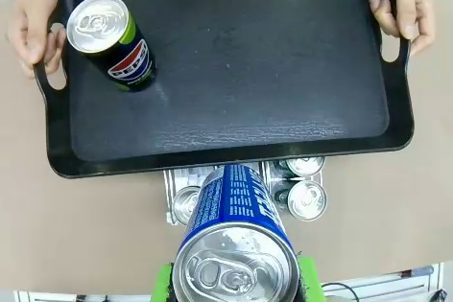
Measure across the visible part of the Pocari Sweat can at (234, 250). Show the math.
Real size ≈ 4.7 cm
Opposite edges: (172, 277), (284, 230)
Apparent size = √((284 - 172)² + (277 - 230)²) = 121 px
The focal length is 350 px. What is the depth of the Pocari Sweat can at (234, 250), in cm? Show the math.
Distance = focal length · real size / apparent size = 350 · 4.7 / 121 = 13.6 cm
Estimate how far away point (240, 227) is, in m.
0.126
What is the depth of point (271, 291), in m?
0.127
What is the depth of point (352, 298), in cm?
71.2
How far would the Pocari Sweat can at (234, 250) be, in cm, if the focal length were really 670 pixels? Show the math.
Distance = focal length · real size / apparent size = 670 · 4.7 / 121 = 26.0 cm
